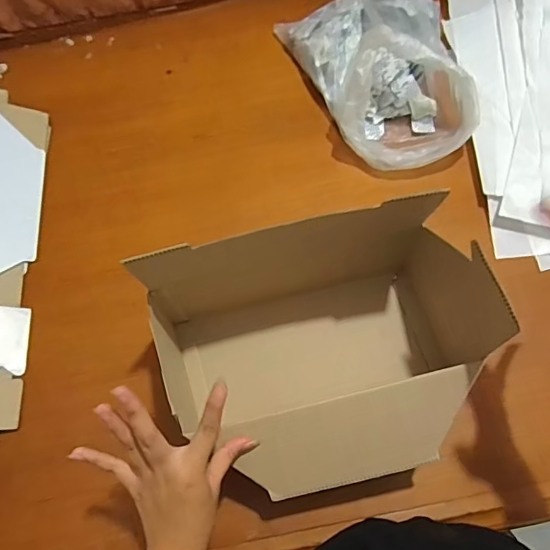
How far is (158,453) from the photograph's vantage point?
33.8 centimetres

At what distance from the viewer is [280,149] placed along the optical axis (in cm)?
63.8

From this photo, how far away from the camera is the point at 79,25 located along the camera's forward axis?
29.34 inches

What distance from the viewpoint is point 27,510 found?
0.476 meters

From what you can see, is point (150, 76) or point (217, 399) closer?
point (217, 399)

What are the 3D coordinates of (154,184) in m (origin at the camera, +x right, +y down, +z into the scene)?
(-0.155, -0.113, 0.632)

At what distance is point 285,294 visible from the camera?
57.2 centimetres

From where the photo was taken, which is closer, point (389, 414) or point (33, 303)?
point (389, 414)

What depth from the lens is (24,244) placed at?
1.937 ft

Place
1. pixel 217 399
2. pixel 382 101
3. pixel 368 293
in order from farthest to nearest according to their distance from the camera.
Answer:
pixel 382 101, pixel 368 293, pixel 217 399

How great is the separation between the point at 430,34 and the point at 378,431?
48.4 centimetres

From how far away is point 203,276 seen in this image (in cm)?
54.6

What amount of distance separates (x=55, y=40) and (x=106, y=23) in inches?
3.05

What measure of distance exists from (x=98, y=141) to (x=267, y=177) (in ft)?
0.754

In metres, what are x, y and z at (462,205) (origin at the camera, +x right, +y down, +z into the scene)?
(0.231, -0.083, 0.594)

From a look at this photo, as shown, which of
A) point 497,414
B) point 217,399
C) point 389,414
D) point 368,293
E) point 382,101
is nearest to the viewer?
point 217,399

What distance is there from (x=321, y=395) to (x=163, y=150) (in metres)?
0.379

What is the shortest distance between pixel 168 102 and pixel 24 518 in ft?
1.766

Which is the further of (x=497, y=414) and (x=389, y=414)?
(x=497, y=414)

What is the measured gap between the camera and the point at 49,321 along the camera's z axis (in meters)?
0.561

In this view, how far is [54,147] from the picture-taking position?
64.4cm

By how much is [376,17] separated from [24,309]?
551 millimetres

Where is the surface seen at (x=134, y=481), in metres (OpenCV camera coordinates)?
(-0.111, 0.163, 0.358)
